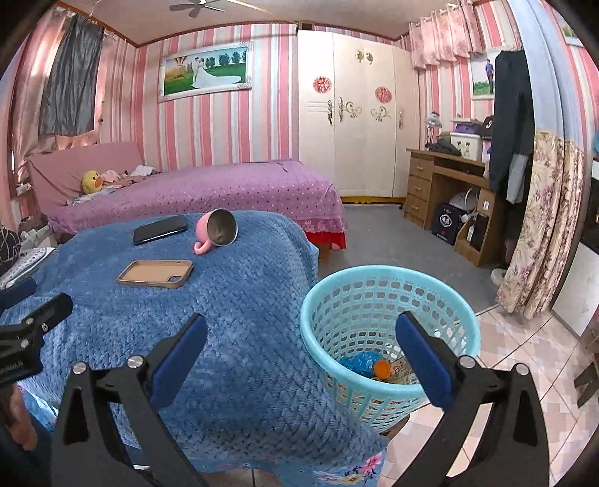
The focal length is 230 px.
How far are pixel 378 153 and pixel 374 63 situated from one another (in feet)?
3.872

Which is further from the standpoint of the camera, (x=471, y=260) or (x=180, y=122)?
(x=180, y=122)

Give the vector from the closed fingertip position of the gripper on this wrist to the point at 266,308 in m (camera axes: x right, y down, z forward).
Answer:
(-0.044, 0.044, 0.161)

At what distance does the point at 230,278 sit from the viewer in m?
0.353

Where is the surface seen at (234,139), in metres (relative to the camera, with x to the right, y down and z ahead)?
(-0.869, -1.412, 2.740)

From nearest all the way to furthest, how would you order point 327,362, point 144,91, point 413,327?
point 413,327
point 327,362
point 144,91

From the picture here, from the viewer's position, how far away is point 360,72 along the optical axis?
2.059 meters

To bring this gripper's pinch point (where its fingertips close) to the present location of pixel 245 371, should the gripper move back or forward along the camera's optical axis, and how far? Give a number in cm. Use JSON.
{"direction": "forward", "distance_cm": 7.7}

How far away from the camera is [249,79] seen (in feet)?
7.859

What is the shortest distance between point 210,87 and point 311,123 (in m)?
1.509

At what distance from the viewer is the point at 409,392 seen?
0.164 meters

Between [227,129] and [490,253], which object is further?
[227,129]

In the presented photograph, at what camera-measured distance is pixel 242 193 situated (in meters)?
1.129

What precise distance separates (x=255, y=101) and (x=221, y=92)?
1.608ft

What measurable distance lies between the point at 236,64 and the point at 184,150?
1.367 metres

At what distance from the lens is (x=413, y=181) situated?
2.055 metres

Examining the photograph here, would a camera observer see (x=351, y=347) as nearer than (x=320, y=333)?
No

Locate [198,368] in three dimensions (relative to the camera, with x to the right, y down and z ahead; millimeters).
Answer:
(-109, 131, 205)

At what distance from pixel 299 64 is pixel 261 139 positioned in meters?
1.140

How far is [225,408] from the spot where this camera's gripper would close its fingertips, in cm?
13.8

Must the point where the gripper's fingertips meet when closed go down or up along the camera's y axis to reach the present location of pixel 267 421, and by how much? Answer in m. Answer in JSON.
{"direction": "down", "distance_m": 0.120}

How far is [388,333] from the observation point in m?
0.411

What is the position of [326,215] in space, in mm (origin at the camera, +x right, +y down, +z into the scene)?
(140, -163, 1213)

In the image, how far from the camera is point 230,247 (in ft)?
1.444

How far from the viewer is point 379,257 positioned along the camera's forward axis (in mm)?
1494

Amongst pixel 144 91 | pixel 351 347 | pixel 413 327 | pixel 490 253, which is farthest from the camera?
pixel 144 91

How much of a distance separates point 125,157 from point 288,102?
225.6 cm
